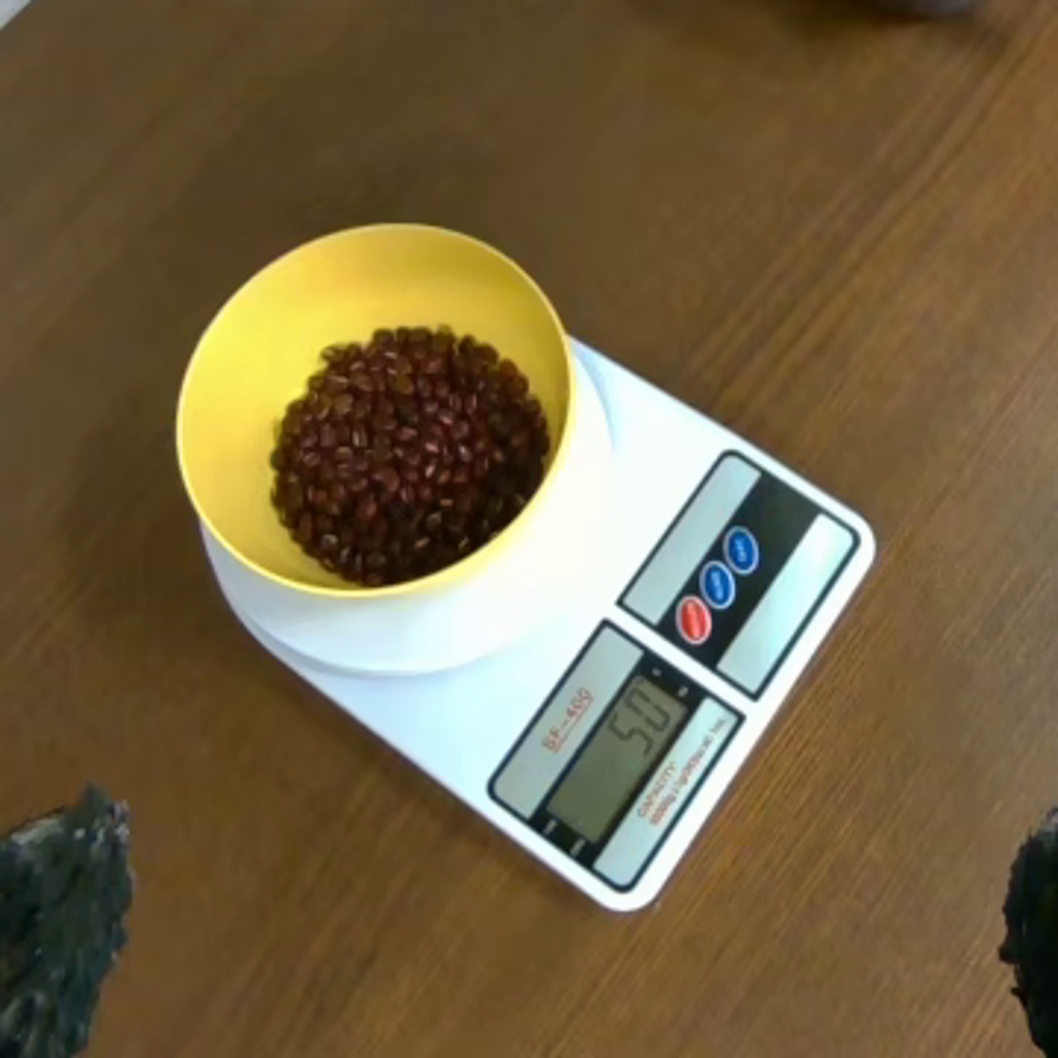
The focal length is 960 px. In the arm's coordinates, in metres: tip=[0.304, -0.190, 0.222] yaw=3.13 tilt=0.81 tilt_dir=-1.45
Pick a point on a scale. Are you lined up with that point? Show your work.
Scale: at (800, 506)
Spot straight below the gripper: (668, 874)
Offset right in the image ≈ 0.048 m
Offset up in the image ≈ 0.119 m
Image right, in the arm's axes = (cos(yaw), sin(yaw)) = (cos(3.13), sin(3.13)) = (-1.000, 0.012)
Image up, in the arm's axes = (-sin(yaw), cos(yaw)) = (-0.012, -1.000)
Move = offset right × image right + offset up × image up = 0.048 × (-1.000, 0.012) + 0.119 × (-0.012, -1.000) = (-0.049, -0.118) m
Goal = tip + move = (0.304, -0.190) + (-0.049, -0.118) = (0.255, -0.308) m
Distance to move = √((-0.049)² + (-0.118)²) = 0.128 m
Lined up (within 0.02 m)? 0.128 ≥ 0.02, so no
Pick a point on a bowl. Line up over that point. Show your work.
Bowl: at (242, 318)
Spot straight below the gripper: (668, 874)
Offset right in the image ≈ -0.126 m
Offset up in the image ≈ 0.162 m
Image right, in the arm's axes = (cos(yaw), sin(yaw)) = (cos(3.13), sin(3.13)) = (-1.000, 0.012)
Image up, in the arm's axes = (-sin(yaw), cos(yaw)) = (-0.012, -1.000)
Move = offset right × image right + offset up × image up = -0.126 × (-1.000, 0.012) + 0.162 × (-0.012, -1.000) = (0.124, -0.164) m
Goal = tip + move = (0.304, -0.190) + (0.124, -0.164) = (0.428, -0.354) m
Distance to move = √(0.124² + (-0.164)²) = 0.206 m
Lined up to begin with (within 0.02 m)? 0.206 ≥ 0.02, so no
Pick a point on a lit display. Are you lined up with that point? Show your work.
Lit display: at (636, 733)
Spot straight below the gripper: (668, 874)
Offset right in the image ≈ -0.009 m
Offset up in the image ≈ 0.043 m
Image right, in the arm's axes = (cos(yaw), sin(yaw)) = (cos(3.13), sin(3.13)) = (-1.000, 0.012)
Image up, in the arm's axes = (-sin(yaw), cos(yaw)) = (-0.012, -1.000)
Move = offset right × image right + offset up × image up = -0.009 × (-1.000, 0.012) + 0.043 × (-0.012, -1.000) = (0.008, -0.043) m
Goal = tip + move = (0.304, -0.190) + (0.008, -0.043) = (0.312, -0.233) m
Distance to move = √(0.008² + (-0.043)²) = 0.044 m
Lined up (within 0.02 m)? 0.044 ≥ 0.02, so no
